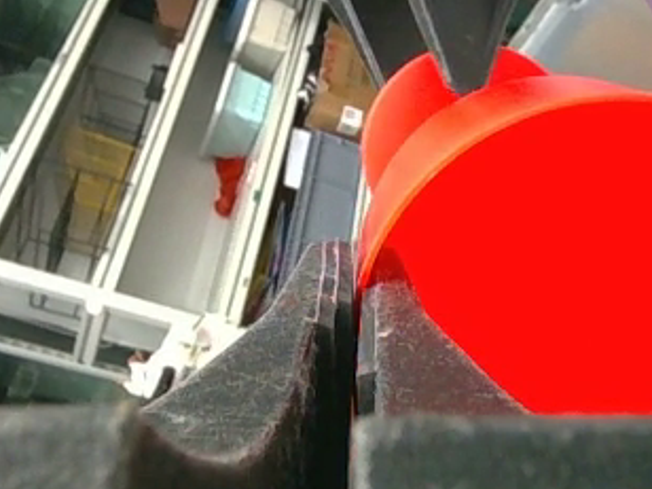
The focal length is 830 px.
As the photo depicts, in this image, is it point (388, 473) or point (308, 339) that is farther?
point (308, 339)

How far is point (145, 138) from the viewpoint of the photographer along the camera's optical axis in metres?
2.57

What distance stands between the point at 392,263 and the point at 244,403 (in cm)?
5.5

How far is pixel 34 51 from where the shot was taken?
251.7 cm

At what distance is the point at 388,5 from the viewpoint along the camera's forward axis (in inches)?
11.17

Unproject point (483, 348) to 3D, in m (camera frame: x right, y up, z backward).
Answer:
(0.030, -0.020, -0.160)

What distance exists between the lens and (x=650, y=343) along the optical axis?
15.7 centimetres

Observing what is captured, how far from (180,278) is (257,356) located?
256.1 centimetres

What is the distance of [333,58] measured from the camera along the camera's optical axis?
105.14 inches

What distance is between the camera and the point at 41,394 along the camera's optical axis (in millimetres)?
2618

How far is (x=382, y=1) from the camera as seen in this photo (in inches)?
11.16

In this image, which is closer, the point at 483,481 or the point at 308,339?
the point at 483,481

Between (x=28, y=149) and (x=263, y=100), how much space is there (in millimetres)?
803

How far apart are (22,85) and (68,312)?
678mm

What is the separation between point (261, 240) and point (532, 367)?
219.7 centimetres

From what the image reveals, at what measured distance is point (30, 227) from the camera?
7.376ft

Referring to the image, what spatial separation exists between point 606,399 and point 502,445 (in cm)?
13.6

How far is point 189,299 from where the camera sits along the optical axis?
2592 millimetres

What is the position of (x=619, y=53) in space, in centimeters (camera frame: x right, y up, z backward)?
(26.7, 17.2, -72.2)

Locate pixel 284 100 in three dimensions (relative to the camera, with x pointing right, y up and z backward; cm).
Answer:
(-12.9, 46.2, -263.5)
